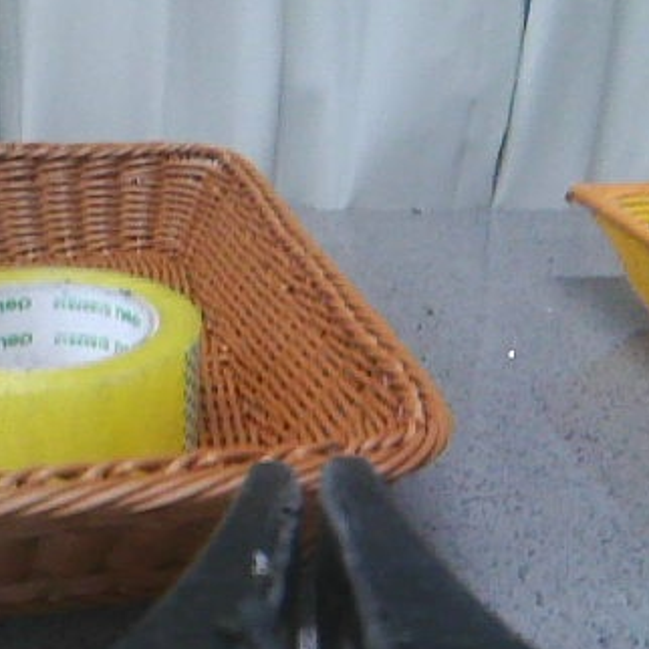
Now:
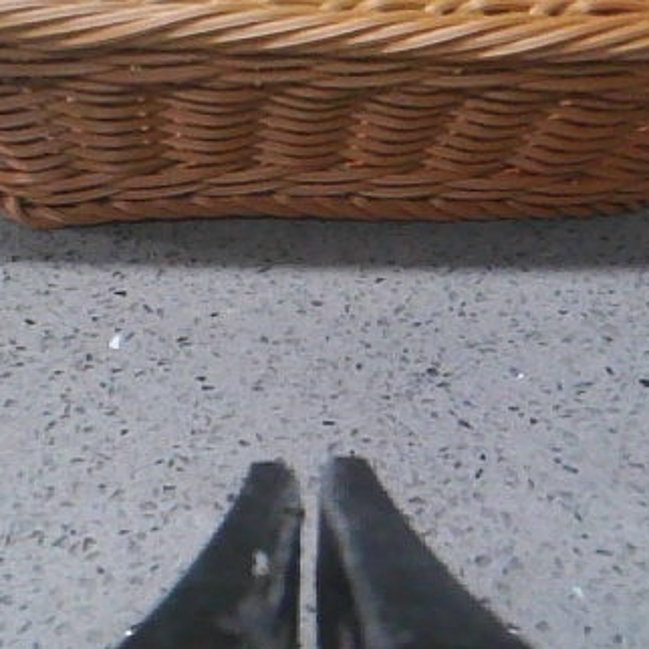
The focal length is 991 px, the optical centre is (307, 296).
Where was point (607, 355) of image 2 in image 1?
out of view
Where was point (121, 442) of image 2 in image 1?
out of view
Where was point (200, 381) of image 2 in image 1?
out of view
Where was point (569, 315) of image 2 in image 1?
out of view
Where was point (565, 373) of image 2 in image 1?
out of view
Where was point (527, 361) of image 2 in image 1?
out of view
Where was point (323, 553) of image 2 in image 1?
on the gripper
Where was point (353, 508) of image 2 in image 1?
on the gripper
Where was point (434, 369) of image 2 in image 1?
out of view
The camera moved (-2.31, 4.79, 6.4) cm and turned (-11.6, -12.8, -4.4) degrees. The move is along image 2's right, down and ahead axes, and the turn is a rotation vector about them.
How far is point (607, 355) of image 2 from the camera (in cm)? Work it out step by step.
Same point in image 1: out of view, so can't triangulate
Depth by eye: about 21.8 cm
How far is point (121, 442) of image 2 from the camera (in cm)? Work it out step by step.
Same point in image 1: out of view, so can't triangulate
Depth by eye: about 19.1 cm
